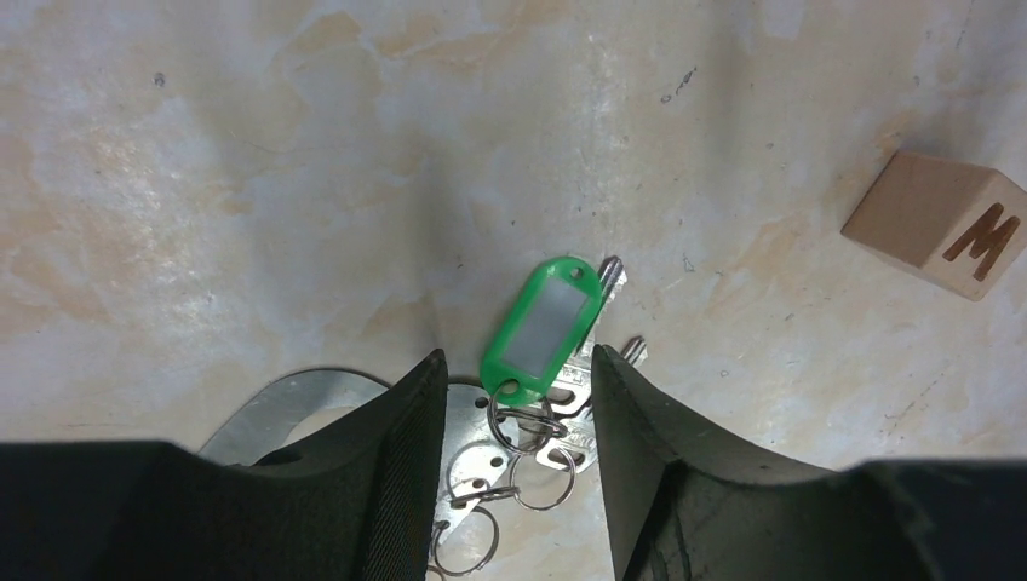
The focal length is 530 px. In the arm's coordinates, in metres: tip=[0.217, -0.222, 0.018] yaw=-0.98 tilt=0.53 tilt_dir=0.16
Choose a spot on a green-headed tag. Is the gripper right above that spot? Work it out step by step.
Green-headed tag: at (554, 311)
Where the gripper would land: (518, 350)
Offset right in the picture: about 0.010 m
Offset up in the picture: about 0.011 m
Picture right, in the arm's axes = (cos(yaw), sin(yaw)) = (cos(-0.98), sin(-0.98)) = (0.557, -0.830)
Picture up, in the arm's axes = (-sin(yaw), cos(yaw)) = (0.830, 0.557)
Move = offset right * picture right + offset up * picture up = 0.010 * (0.557, -0.830) + 0.011 * (0.830, 0.557) = (0.015, -0.002) m
Goal = tip + move = (0.217, -0.222) + (0.015, -0.002) = (0.232, -0.224) m
Distance to move = sqrt(0.015^2 + (-0.002)^2) = 0.015 m
Lined up (within 0.02 m)? 0.015 < 0.02, so yes
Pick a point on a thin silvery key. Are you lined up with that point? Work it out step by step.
Thin silvery key: at (575, 372)
Where the gripper would land: (518, 350)
Offset right in the picture: about 0.019 m
Offset up in the picture: about -0.011 m
Picture right, in the arm's axes = (cos(yaw), sin(yaw)) = (cos(-0.98), sin(-0.98)) = (0.557, -0.830)
Picture up, in the arm's axes = (-sin(yaw), cos(yaw)) = (0.830, 0.557)
Move = offset right * picture right + offset up * picture up = 0.019 * (0.557, -0.830) + (-0.011) * (0.830, 0.557) = (0.001, -0.022) m
Goal = tip + move = (0.217, -0.222) + (0.001, -0.022) = (0.218, -0.244) m
Distance to move = sqrt(0.001^2 + (-0.022)^2) = 0.022 m
Lined up (within 0.02 m)? 0.022 >= 0.02, so no
